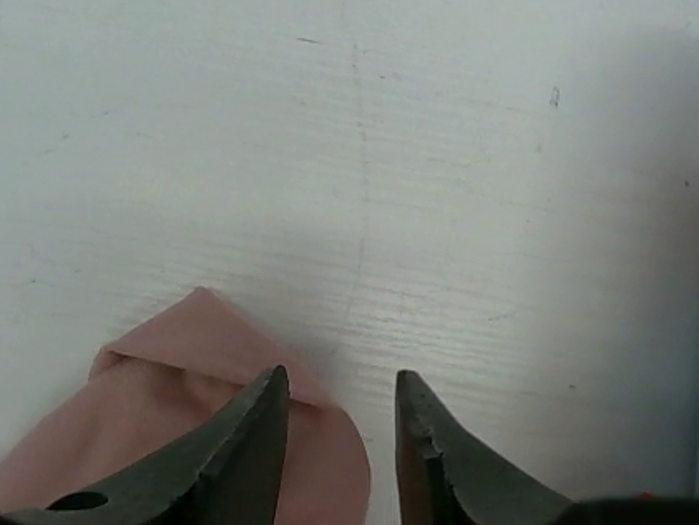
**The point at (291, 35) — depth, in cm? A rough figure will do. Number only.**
23

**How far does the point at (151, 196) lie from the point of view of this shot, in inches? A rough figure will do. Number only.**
9

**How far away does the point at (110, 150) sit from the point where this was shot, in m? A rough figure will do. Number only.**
0.22

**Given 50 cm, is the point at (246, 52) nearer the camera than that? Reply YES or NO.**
YES

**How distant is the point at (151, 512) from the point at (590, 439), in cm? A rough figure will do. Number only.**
19

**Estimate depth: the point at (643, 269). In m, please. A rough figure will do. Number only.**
0.23

